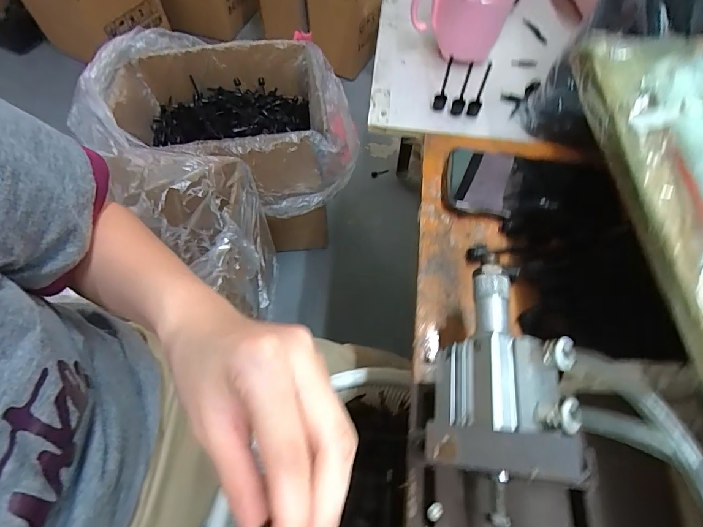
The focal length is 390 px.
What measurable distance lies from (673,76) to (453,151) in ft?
0.633

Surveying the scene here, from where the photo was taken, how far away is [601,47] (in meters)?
0.278

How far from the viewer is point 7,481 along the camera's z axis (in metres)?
0.198

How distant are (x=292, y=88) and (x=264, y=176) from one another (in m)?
0.315

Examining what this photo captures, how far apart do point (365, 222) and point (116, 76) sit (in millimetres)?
788

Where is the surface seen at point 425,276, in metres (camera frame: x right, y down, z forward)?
(0.066, 0.012, 0.346)

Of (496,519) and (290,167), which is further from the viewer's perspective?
(290,167)

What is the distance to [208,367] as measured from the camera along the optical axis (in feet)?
0.556

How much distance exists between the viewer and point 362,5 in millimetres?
1271

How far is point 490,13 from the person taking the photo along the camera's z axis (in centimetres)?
42.9

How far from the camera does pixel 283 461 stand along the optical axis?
0.146 m

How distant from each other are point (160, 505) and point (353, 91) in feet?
4.919

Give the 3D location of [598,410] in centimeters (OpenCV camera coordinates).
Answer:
(11.9, 7.1, 18.7)

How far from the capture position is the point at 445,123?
44.9 centimetres

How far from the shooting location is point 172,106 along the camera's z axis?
1.014 m

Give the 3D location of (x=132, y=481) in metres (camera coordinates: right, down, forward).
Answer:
(-0.184, 0.182, 0.323)

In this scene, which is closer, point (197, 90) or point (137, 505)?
point (137, 505)

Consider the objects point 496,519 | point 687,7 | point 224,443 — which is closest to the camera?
point 224,443

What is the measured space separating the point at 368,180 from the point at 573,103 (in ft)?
3.063

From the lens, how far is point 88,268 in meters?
0.274

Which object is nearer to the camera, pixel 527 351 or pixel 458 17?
pixel 527 351

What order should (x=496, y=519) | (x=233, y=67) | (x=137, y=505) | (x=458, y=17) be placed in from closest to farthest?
(x=496, y=519) < (x=137, y=505) < (x=458, y=17) < (x=233, y=67)

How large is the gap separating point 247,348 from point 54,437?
0.498 ft
